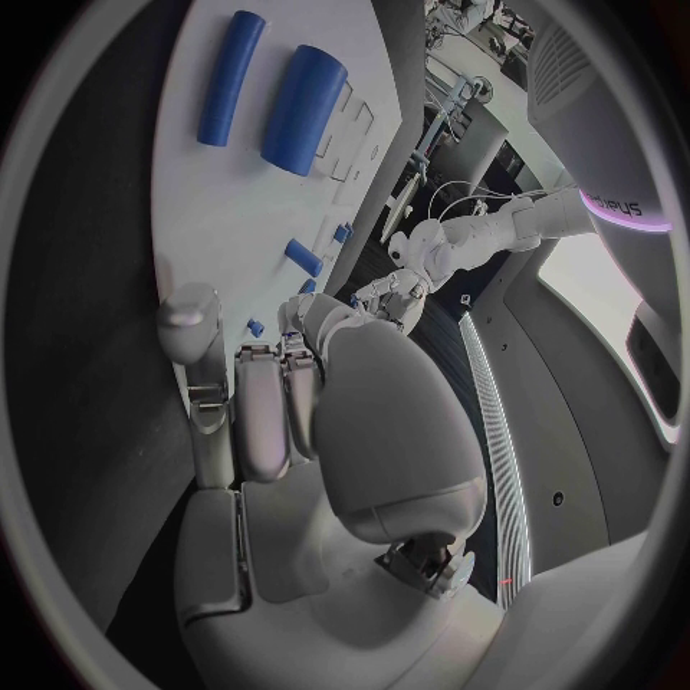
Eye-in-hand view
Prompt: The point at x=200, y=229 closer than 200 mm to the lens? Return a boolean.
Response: true

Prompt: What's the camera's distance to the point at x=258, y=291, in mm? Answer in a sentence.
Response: The point at x=258, y=291 sits 172 mm from the camera.

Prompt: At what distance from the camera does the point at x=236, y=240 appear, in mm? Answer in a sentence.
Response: Seen from the camera, the point at x=236, y=240 lies at a depth of 115 mm.

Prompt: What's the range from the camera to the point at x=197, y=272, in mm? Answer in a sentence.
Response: From the lens, the point at x=197, y=272 is about 94 mm away.

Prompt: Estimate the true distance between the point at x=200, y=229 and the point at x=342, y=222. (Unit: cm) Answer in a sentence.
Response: Measured point to point, the point at x=200, y=229 and the point at x=342, y=222 are 27.1 cm apart.

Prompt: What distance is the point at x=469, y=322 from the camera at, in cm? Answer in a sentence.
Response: The estimated depth of the point at x=469, y=322 from the camera is 233.1 cm.

